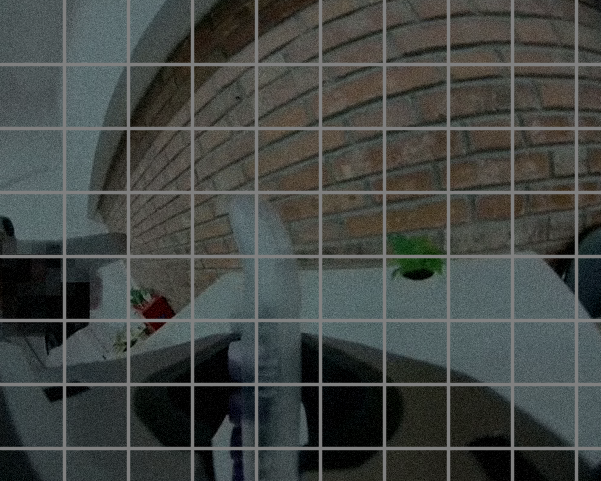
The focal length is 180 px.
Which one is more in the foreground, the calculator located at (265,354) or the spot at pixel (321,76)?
the calculator located at (265,354)

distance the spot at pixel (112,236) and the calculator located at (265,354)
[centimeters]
15.1 cm

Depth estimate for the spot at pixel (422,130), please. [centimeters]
24.7 cm

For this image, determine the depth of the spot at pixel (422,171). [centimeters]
27.4 cm

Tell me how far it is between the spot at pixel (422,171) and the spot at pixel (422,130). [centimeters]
6.6 cm

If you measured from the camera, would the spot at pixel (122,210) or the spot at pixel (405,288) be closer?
the spot at pixel (405,288)

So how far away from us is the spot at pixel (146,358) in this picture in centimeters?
5.0 cm

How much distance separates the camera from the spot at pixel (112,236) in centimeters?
10.2 cm

